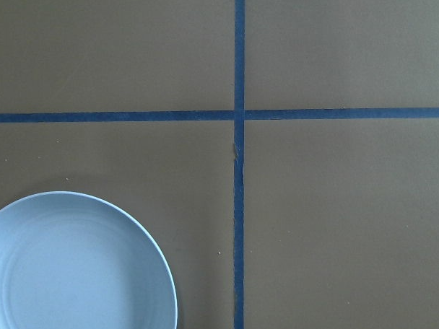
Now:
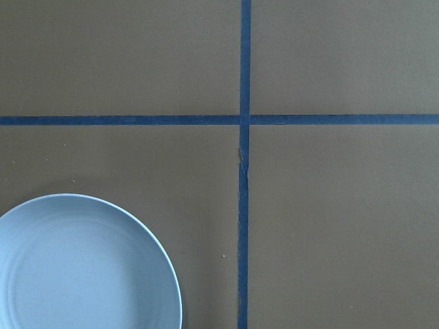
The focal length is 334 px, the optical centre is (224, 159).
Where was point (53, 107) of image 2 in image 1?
[46, 104]
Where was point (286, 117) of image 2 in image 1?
[281, 112]
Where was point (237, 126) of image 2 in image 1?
[232, 122]
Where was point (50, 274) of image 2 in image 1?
[45, 273]
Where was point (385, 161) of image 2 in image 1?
[382, 156]
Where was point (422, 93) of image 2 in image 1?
[419, 86]
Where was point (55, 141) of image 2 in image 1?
[48, 138]
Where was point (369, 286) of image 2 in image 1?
[366, 281]
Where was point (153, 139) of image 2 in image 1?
[147, 135]
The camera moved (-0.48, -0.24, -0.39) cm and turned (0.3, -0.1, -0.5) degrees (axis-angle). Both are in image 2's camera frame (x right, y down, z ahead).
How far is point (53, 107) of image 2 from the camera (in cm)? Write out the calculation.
Match in image 1: (46, 104)
Lens distortion: small
With the camera's turn undone = (46, 104) rotated by (-0.3, 0.1, 0.5) degrees = (47, 104)
Parallax in x = 47 - 53 = -6 px, too small to triangulate
Estimated depth ≈ 36.6 cm
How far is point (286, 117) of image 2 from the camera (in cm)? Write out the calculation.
Match in image 1: (281, 112)
Lens distortion: small
With the camera's turn undone = (281, 112) rotated by (-0.3, 0.1, 0.5) degrees = (282, 114)
Parallax in x = 282 - 286 = -4 px, too small to triangulate
Estimated depth ≈ 34.8 cm
